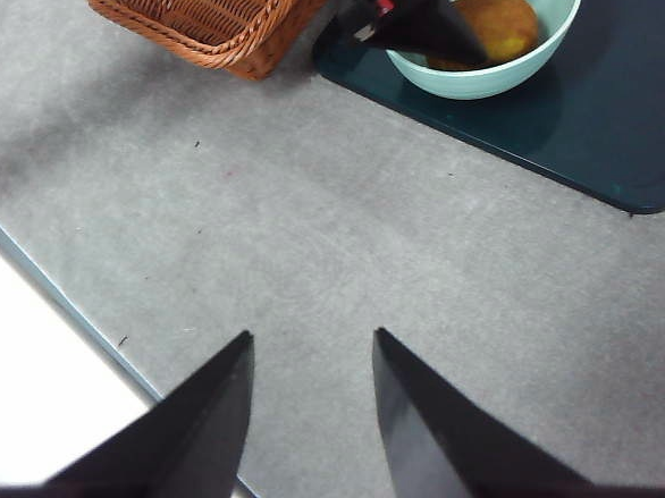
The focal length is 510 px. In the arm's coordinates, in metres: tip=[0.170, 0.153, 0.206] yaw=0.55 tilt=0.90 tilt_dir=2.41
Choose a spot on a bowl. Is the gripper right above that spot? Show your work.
Bowl: at (506, 73)
Where the gripper would land: (424, 428)
Offset right in the image ≈ 0.072 m
Offset up in the image ≈ 0.180 m
Image right, in the arm's axes = (cos(yaw), sin(yaw)) = (cos(0.55), sin(0.55)) = (0.853, 0.523)
Image up, in the arm's axes = (-sin(yaw), cos(yaw)) = (-0.523, 0.853)
Move = offset right · image right + offset up · image up = 0.072 · (0.853, 0.523) + 0.180 · (-0.523, 0.853) = (-0.033, 0.191) m
New position = tip + move = (0.170, 0.153) + (-0.033, 0.191) = (0.137, 0.344) m
Length of the move = √((-0.033)² + 0.191²) = 0.194 m
Lined up (within 0.02 m)? 0.194 ≥ 0.02, so no
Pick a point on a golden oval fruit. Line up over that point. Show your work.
Golden oval fruit: at (495, 24)
Where the gripper would land: (424, 428)
Offset right in the image ≈ 0.072 m
Offset up in the image ≈ 0.222 m
Image right, in the arm's axes = (cos(yaw), sin(yaw)) = (cos(0.55), sin(0.55)) = (0.853, 0.523)
Image up, in the arm's axes = (-sin(yaw), cos(yaw)) = (-0.523, 0.853)
Move = offset right · image right + offset up · image up = 0.072 · (0.853, 0.523) + 0.222 · (-0.523, 0.853) = (-0.055, 0.227) m
New position = tip + move = (0.170, 0.153) + (-0.055, 0.227) = (0.115, 0.380) m
Length of the move = √((-0.055)² + 0.227²) = 0.234 m
Lined up before moving (within 0.02 m)? 0.234 ≥ 0.02, so no
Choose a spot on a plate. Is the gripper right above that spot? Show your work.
Plate: at (586, 124)
Where the gripper would land: (424, 428)
Offset right in the image ≈ 0.116 m
Offset up in the image ≈ 0.170 m
Image right, in the arm's axes = (cos(yaw), sin(yaw)) = (cos(0.55), sin(0.55)) = (0.853, 0.523)
Image up, in the arm's axes = (-sin(yaw), cos(yaw)) = (-0.523, 0.853)
Move = offset right · image right + offset up · image up = 0.116 · (0.853, 0.523) + 0.170 · (-0.523, 0.853) = (0.010, 0.206) m
New position = tip + move = (0.170, 0.153) + (0.010, 0.206) = (0.180, 0.359) m
Length of the move = √(0.010² + 0.206²) = 0.206 m
Lined up (within 0.02 m)? 0.206 ≥ 0.02, so no
